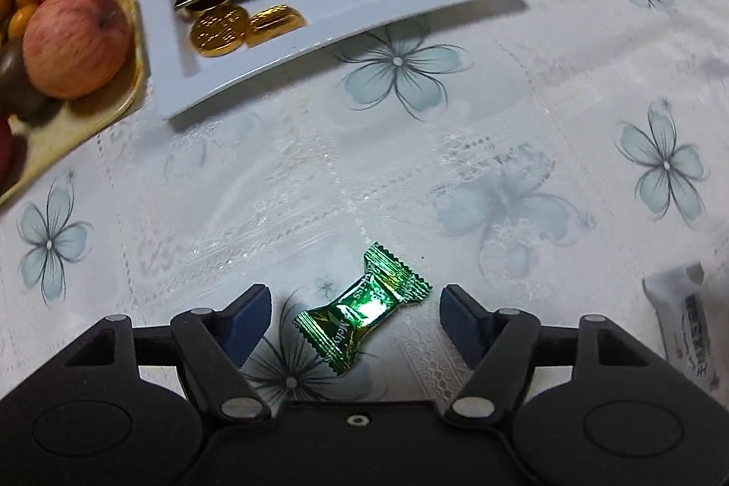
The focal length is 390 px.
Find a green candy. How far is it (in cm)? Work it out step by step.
Location: (336, 326)
Edges: (315, 349), (405, 265)
Apparent span = sqrt((405 - 315)**2 + (349 - 265)**2) = 123 px
Physical span ~ 5.5 cm
Depth = focal length * physical span / apparent span = 390 * 5.5 / 123 = 17.4 cm
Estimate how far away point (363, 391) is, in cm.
17.0
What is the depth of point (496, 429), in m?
0.055
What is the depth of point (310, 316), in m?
0.168
